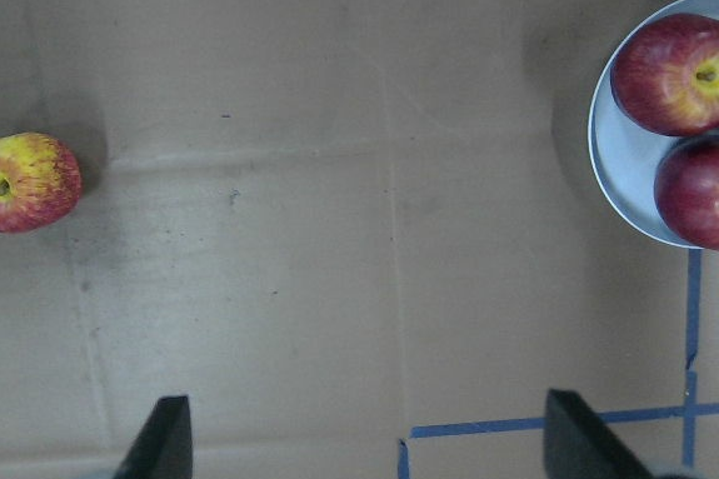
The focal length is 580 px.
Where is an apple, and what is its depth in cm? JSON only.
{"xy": [20, 179], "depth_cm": 37.1}
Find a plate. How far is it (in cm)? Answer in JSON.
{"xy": [625, 153], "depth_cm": 42.7}
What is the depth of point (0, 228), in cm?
38.0
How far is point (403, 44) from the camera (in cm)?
41.9
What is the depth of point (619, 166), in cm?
42.9
